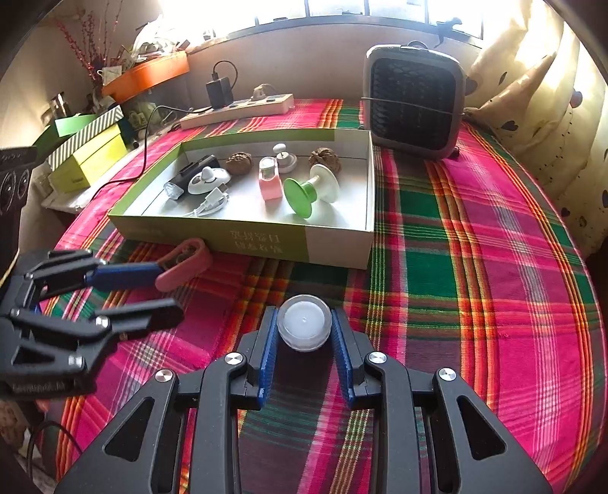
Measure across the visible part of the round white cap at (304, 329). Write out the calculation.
Real size ≈ 2.9 cm
Edges: (304, 294), (304, 352)
Apparent size = 352 - 294 = 58 px
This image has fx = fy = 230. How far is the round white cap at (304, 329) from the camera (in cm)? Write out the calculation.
Depth = focal length · real size / apparent size = 230 · 2.9 / 58 = 11.5 cm
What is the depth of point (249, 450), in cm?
8.6
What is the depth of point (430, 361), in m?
0.106
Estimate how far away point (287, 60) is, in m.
0.432
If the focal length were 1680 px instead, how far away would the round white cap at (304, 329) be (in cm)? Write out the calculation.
Depth = focal length · real size / apparent size = 1680 · 2.9 / 58 = 84.0 cm
